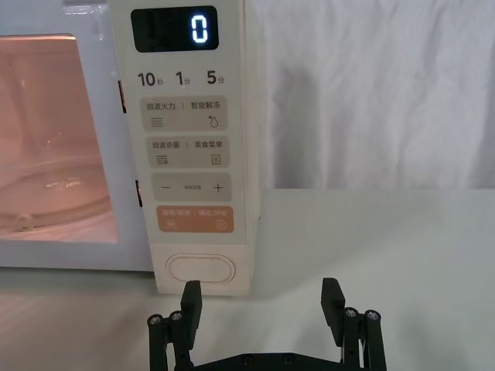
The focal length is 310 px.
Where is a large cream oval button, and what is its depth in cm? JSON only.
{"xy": [184, 267], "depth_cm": 25.0}
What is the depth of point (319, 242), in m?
0.357
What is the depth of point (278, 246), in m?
0.350
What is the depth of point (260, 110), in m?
0.539
